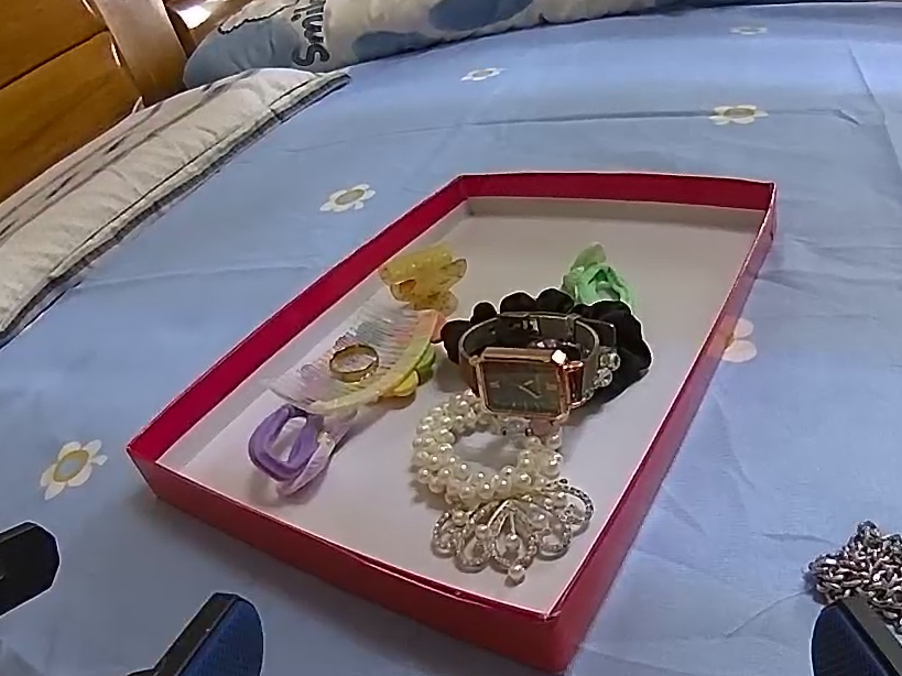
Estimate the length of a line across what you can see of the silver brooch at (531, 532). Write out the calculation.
Physical size ≈ 4.8 cm
Edges: (448, 555), (590, 517)
Size in the image = √((590 − 448)² + (555 − 517)²) = 147 px
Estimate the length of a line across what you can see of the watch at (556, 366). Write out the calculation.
Physical size ≈ 5.9 cm
Edges: (460, 358), (613, 372)
Size in the image = √((613 − 460)² + (372 − 358)²) = 154 px
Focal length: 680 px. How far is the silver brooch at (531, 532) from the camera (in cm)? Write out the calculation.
Depth = focal length × physical size ÷ size in the image = 680 × 4.8 ÷ 147 = 22.2 cm
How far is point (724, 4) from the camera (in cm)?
78.3
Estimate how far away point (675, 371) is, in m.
0.272
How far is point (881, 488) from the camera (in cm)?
20.7
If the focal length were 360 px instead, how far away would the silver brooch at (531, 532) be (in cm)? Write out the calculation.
Depth = focal length × physical size ÷ size in the image = 360 × 4.8 ÷ 147 = 11.8 cm
